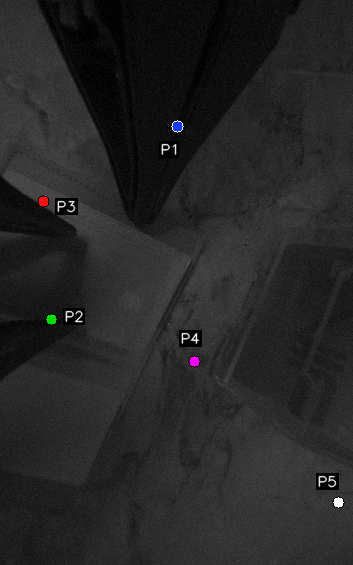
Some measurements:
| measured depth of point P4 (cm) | 12 |
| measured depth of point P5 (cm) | 13 |
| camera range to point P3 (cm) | 10 |
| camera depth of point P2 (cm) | 9 |
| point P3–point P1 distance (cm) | 7 |
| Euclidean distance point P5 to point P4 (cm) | 14 |
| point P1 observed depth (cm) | 7 |
